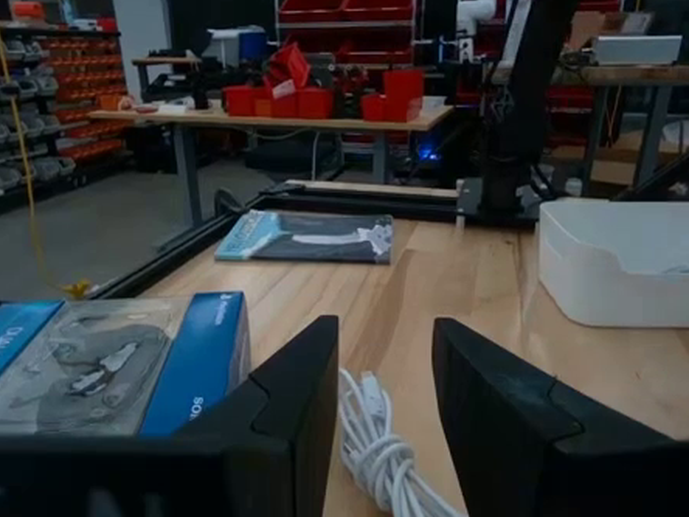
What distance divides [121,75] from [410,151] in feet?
12.836

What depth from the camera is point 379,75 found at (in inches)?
98.59

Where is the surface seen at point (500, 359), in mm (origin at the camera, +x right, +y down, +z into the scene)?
(26, 16, 82)

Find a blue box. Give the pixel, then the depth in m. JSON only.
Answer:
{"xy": [51, 360], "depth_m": 0.312}

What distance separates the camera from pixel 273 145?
3.466 m

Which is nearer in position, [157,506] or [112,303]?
[157,506]

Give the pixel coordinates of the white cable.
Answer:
[382, 458]

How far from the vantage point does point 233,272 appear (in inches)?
23.67

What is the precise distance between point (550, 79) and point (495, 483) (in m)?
0.621

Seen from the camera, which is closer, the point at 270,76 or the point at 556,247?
the point at 556,247

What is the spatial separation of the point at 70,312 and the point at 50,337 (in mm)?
38

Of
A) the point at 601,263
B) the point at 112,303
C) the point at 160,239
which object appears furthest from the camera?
the point at 160,239

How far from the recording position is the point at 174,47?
18.201 ft

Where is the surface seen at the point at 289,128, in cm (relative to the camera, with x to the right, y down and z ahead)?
(-26.9, -64.1, 246.8)

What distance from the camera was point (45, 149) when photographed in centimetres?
480.5

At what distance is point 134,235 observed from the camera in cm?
357.6

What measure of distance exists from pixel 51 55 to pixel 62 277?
2.898 m

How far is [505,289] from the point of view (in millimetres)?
541

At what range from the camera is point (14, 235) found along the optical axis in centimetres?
362.6
